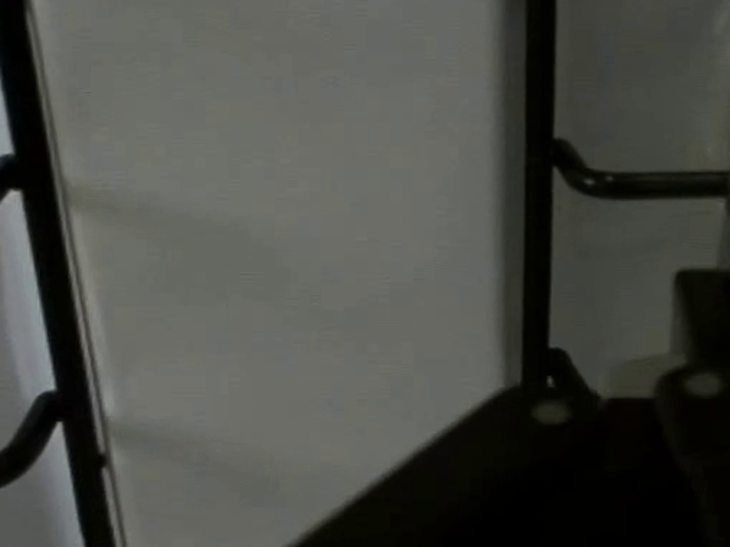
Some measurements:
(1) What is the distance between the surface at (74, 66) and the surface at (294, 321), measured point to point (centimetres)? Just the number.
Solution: 7.4
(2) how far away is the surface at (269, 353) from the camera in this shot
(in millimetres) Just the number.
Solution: 264
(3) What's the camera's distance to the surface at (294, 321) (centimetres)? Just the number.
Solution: 26.1
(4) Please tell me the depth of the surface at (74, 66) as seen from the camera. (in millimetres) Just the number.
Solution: 235
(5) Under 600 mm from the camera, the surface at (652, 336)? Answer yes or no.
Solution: yes
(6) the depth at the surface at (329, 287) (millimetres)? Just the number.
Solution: 258
